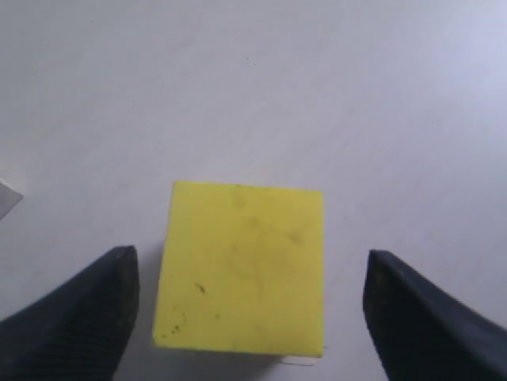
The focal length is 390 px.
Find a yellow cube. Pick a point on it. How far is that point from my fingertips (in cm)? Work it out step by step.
Where the fingertips would meet: at (257, 277), depth ≈ 12.0 cm
Yellow cube: at (242, 285), depth ≈ 14.0 cm
Ahead = object depth − fingertip depth = 14.0 − 12.0 = 2.0 cm
Right of the fingertips ≈ -0.5 cm
Down from the fingertips ≈ 0.8 cm
Distance = √(ahead² + right² + down²) = √(2.0² + (-0.5)² + 0.8²) = 2.2 cm
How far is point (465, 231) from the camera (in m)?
0.29
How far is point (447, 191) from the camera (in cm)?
30.5
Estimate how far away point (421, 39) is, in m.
0.35
